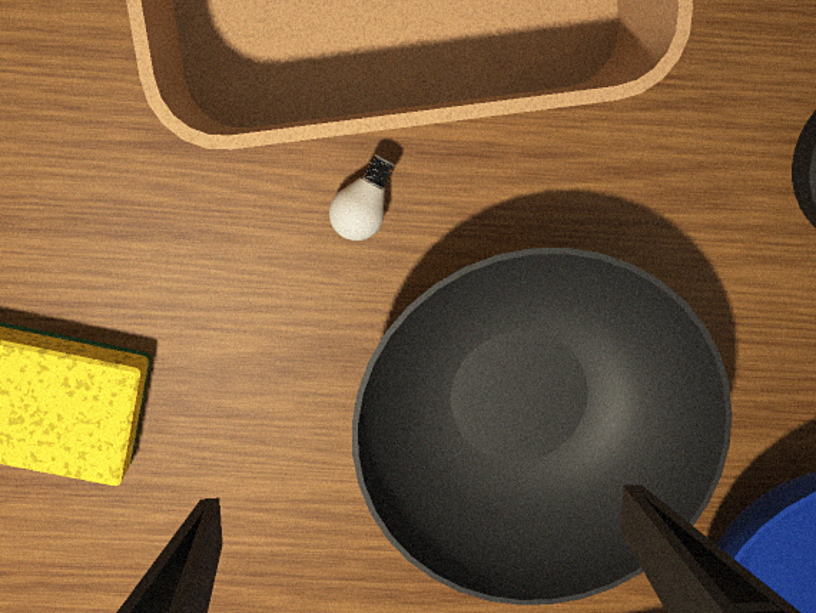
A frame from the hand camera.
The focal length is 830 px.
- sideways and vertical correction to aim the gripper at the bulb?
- Left by 0.0 cm, then up by 0.1 cm
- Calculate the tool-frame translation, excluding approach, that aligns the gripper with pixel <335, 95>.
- Left by 1.3 cm, then up by 5.3 cm
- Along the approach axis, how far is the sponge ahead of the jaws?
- 29.5 cm
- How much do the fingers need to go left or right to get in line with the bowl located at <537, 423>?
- Right by 9.8 cm
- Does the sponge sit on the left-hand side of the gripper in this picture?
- Yes
